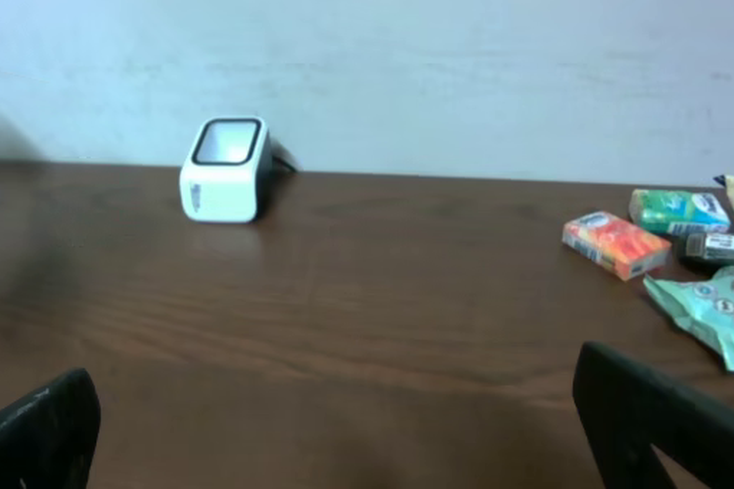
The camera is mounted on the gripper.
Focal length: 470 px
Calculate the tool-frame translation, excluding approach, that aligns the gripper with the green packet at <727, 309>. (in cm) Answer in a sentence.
To line the gripper up with the green packet at <727, 309> in its own frame, it should move 28.8 centimeters to the right and 11.9 centimeters down.
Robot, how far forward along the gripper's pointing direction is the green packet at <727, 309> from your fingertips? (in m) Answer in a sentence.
Projected onto the approach axis, the distance from the fingertips to the green packet at <727, 309> comes to 0.206 meters.
